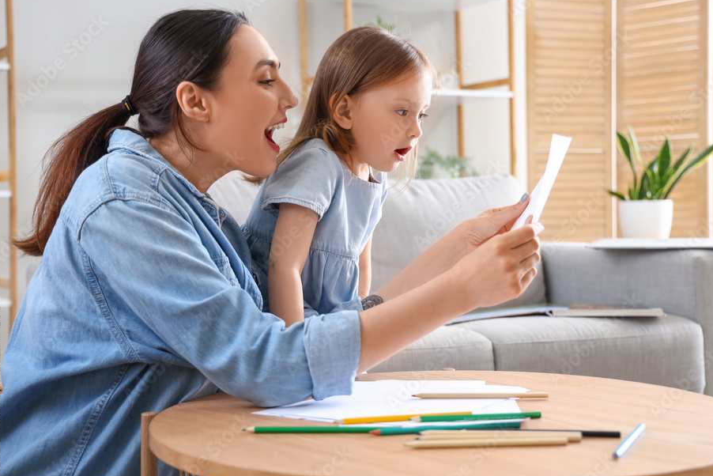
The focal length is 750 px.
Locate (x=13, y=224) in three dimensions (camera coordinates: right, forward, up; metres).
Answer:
(-1.13, 2.50, 0.04)

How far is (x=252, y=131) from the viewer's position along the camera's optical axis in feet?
3.42

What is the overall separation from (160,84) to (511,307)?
65.0 inches

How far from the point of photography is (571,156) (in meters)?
3.80

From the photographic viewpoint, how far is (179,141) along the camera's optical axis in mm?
1032

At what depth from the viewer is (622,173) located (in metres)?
3.85

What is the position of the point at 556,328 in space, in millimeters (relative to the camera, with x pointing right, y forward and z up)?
(555, 2079, -252)

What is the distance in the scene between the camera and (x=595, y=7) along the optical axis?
382 cm

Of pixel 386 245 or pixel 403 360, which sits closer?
pixel 403 360

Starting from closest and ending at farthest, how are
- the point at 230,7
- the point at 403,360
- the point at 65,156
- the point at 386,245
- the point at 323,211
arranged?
the point at 65,156 → the point at 323,211 → the point at 403,360 → the point at 386,245 → the point at 230,7

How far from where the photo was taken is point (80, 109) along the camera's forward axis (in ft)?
9.40

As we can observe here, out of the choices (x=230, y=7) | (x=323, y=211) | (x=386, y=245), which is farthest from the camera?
(x=230, y=7)

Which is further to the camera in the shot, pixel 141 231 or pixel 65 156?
pixel 65 156

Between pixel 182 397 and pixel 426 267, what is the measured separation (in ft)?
1.65

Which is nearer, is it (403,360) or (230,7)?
(403,360)

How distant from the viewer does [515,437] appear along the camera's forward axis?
0.70 meters

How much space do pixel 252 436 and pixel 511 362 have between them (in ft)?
4.45

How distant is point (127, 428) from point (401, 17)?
9.96 feet

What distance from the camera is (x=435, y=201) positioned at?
2.52 m

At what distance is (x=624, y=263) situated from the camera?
93.5 inches

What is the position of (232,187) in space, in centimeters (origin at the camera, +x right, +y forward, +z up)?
(-36, 219, 15)

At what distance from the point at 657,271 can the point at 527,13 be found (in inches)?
77.7

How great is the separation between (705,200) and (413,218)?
1984mm
